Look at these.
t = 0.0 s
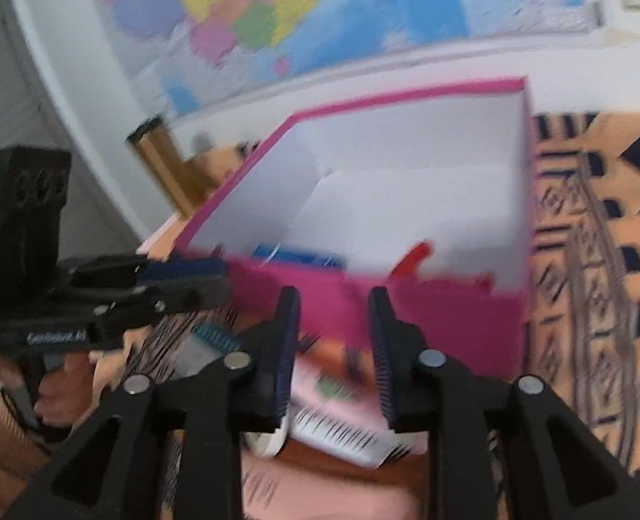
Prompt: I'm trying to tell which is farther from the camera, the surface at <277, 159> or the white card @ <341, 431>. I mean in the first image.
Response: surface at <277, 159>

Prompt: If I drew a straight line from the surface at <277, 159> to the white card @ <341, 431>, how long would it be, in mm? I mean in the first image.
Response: 308

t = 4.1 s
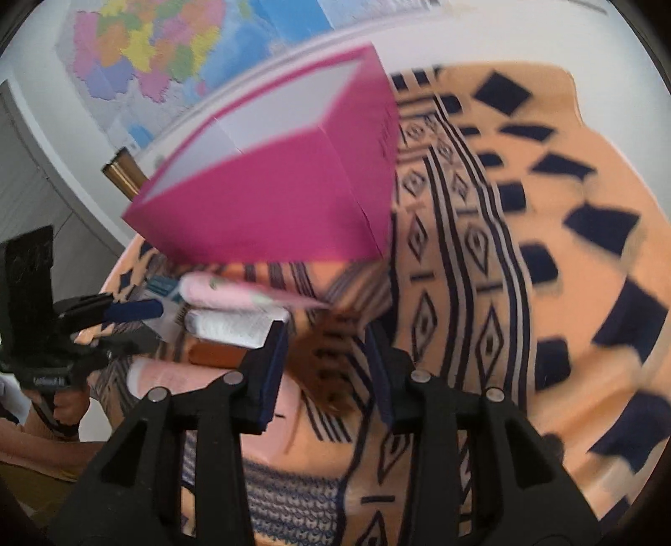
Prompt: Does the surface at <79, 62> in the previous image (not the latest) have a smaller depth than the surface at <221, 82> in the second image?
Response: no

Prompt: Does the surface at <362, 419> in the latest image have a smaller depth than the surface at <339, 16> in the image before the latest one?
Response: yes

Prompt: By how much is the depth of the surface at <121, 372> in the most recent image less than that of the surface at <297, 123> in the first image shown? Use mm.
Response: 181

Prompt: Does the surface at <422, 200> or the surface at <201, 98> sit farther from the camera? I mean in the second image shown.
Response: surface at <201, 98>

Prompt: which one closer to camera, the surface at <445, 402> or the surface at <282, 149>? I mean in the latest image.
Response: surface at <445, 402>

